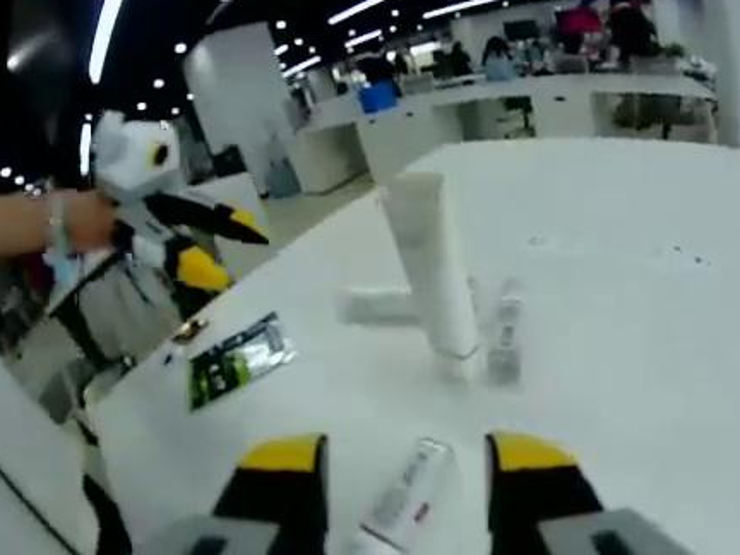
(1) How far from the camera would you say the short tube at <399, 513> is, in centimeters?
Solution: Depth: 19.0 cm.
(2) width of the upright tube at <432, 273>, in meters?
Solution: 0.045 m
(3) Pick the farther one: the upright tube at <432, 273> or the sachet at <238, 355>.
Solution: The farther one is the sachet.
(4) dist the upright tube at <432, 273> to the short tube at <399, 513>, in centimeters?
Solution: Best guess: 16.4 cm.
